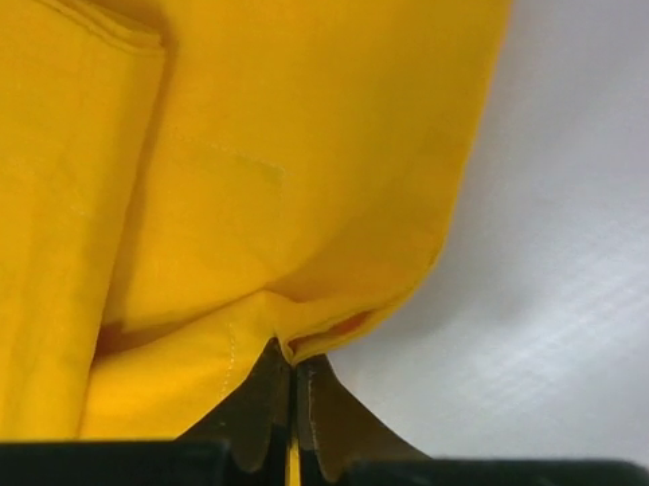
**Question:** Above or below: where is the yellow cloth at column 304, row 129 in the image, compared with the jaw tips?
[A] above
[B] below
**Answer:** A

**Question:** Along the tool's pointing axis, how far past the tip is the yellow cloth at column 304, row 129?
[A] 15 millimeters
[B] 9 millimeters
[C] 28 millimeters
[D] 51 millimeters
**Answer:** C

